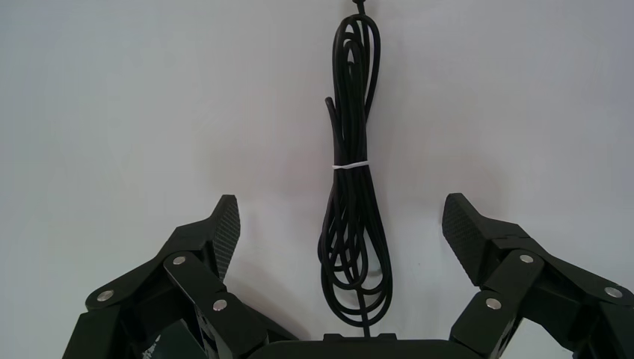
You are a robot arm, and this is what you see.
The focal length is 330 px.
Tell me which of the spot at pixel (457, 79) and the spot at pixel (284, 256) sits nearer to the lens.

spot at pixel (457, 79)

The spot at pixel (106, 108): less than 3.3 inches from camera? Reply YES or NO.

NO.

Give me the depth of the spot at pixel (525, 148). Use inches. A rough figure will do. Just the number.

6

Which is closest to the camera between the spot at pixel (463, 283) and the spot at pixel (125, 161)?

spot at pixel (463, 283)

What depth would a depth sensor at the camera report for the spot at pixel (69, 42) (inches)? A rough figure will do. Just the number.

8

